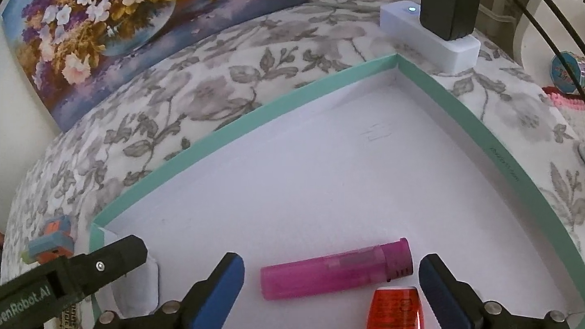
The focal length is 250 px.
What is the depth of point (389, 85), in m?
0.188
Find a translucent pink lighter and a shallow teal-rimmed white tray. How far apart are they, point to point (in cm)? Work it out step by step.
Translucent pink lighter: pixel (337, 272), depth ≈ 12.1 cm
Shallow teal-rimmed white tray: pixel (448, 98), depth ≈ 15.0 cm
Offset in the image plane ≈ 12.8 cm
Depth offset = 15.0 - 12.1 = 2.9 cm
Distance = √(offset in the image plane² + depth offset²) = √(12.8² + 2.9²) = 13.1 cm
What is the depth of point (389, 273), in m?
0.118
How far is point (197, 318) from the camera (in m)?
0.065
